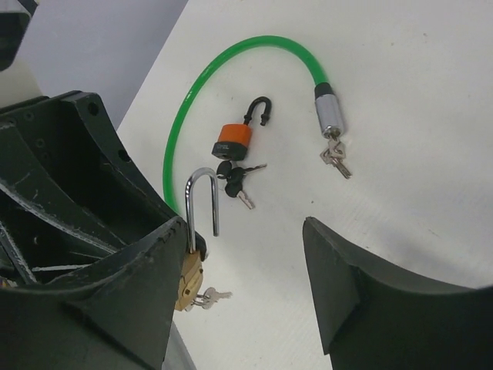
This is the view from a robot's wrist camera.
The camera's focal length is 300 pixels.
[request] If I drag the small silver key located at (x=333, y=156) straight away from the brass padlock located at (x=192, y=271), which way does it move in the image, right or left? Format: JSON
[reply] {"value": "right"}
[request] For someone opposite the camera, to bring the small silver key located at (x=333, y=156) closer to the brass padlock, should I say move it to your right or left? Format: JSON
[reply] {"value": "right"}
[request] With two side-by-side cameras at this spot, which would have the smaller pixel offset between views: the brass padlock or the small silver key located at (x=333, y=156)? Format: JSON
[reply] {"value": "the small silver key"}
